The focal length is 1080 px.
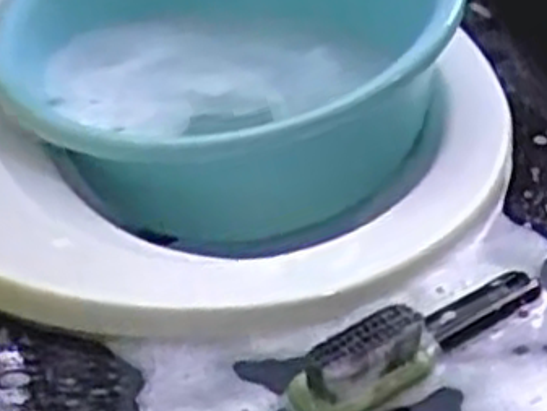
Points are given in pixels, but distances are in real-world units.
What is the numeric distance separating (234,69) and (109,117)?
0.125 metres

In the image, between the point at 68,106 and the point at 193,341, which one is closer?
the point at 193,341

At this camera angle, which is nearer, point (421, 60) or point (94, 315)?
point (94, 315)

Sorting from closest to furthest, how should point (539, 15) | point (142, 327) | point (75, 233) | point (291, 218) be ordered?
1. point (142, 327)
2. point (75, 233)
3. point (291, 218)
4. point (539, 15)

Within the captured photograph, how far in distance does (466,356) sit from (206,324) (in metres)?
0.137

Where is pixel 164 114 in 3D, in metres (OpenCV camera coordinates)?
(-0.078, -0.066, 0.788)

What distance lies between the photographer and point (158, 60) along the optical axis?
0.845 meters

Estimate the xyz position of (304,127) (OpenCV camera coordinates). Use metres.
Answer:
(0.018, -0.046, 0.642)

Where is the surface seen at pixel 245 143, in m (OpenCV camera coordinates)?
(-0.016, -0.037, 0.643)

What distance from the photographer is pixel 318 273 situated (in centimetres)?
63.3

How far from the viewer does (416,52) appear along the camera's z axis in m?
0.676

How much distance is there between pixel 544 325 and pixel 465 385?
0.222ft

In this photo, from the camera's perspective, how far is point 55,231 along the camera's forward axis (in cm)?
62.7

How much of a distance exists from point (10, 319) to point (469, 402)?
0.787 ft

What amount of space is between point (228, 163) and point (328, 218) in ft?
0.419

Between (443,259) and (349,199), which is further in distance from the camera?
(349,199)

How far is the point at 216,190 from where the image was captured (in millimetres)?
682

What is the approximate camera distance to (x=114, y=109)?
0.793 meters

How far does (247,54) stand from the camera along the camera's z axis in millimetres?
870

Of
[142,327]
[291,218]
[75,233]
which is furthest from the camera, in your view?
[291,218]

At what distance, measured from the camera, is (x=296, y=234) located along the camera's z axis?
2.485ft

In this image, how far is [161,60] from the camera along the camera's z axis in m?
0.845

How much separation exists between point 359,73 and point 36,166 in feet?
1.031
